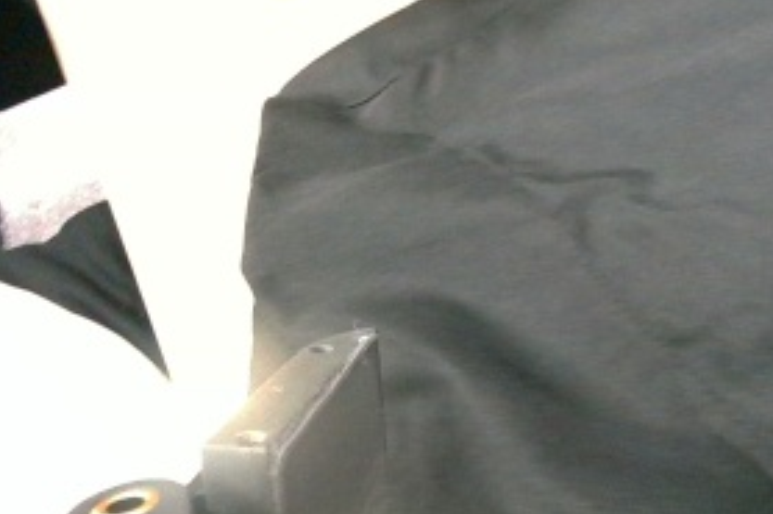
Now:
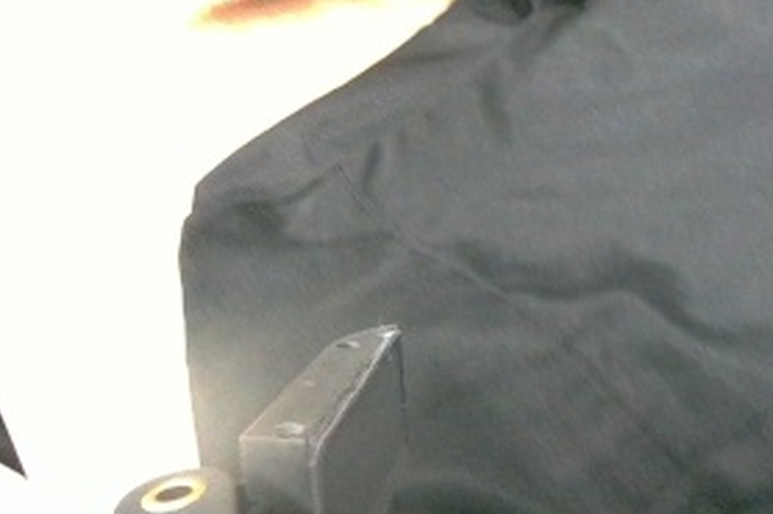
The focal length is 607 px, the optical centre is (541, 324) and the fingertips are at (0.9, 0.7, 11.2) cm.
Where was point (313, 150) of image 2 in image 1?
[375, 65]
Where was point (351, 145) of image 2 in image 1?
[408, 61]
